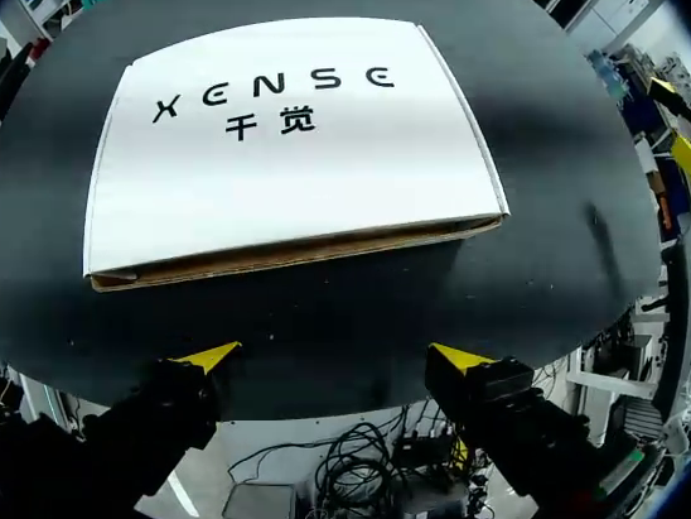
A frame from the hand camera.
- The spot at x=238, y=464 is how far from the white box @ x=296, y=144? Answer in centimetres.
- 100.4 cm
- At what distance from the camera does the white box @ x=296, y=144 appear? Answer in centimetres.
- 9.6 cm
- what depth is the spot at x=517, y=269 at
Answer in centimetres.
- 14.3 cm
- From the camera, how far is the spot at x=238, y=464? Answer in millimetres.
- 663 mm
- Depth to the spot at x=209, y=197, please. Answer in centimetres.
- 9.0 cm
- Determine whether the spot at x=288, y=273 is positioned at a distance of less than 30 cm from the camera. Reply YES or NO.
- YES
